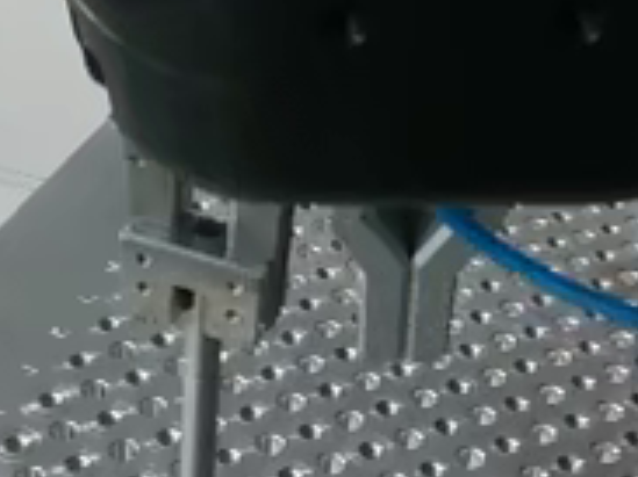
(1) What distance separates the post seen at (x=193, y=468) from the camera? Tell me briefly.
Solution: Approximately 24.8 centimetres.
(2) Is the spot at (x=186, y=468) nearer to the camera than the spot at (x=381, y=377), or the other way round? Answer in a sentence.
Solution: The spot at (x=186, y=468) is closer to the camera.
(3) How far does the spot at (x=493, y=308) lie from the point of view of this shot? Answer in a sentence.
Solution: That's 39.6 centimetres.
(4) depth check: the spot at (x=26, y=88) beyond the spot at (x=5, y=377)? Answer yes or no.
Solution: Yes.
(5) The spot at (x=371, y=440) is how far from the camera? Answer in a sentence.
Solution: Its depth is about 33.6 centimetres.
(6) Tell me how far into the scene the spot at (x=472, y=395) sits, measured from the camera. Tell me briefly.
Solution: About 35.7 centimetres.
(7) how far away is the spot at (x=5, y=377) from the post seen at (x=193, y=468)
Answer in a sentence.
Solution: It comes to 11.9 centimetres.
